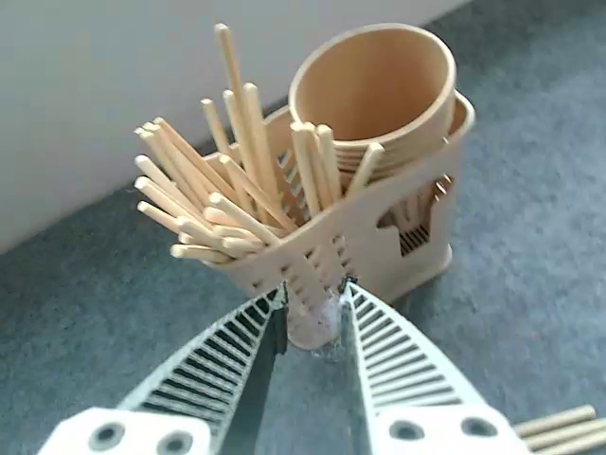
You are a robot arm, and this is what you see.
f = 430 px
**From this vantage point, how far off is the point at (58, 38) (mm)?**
about 347 mm

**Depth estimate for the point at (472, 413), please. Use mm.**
about 77 mm

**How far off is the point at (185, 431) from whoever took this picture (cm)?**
about 7.3 cm

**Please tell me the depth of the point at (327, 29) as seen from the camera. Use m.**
about 0.443 m

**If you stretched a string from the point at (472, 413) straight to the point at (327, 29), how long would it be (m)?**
about 0.437 m

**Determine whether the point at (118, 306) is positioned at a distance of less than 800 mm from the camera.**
yes

